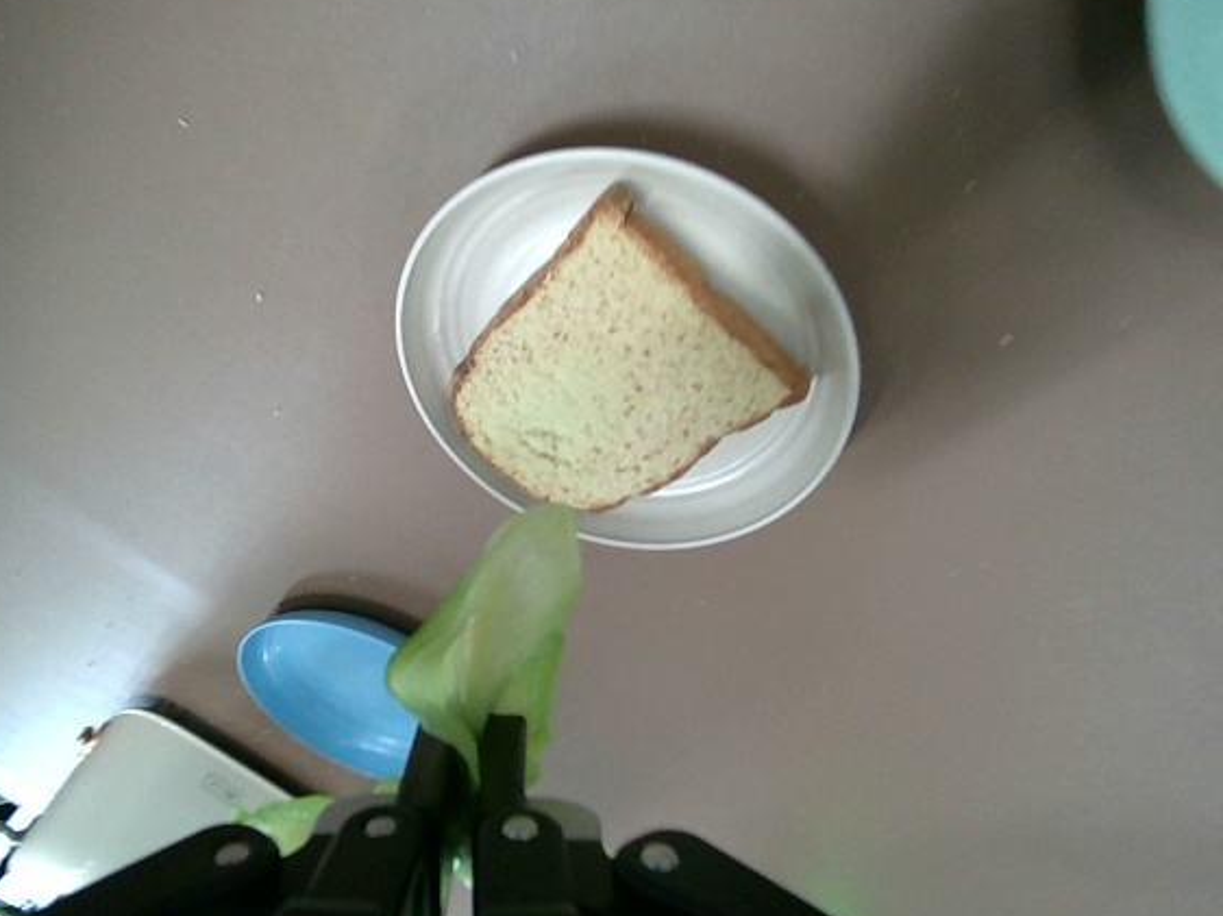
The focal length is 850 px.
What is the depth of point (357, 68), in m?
0.33
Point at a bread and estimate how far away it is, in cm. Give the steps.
Pixel: (616, 368)
Opposite edges: (522, 289), (692, 463)
Span in the image = √((692 − 522)² + (463 − 289)²) = 243 px
Real span ≈ 10.7 cm
Distance = focal length × real span ÷ span in the image = 850 × 10.7 ÷ 243 = 37.4 cm
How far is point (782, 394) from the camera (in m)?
0.34
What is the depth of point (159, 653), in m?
0.72
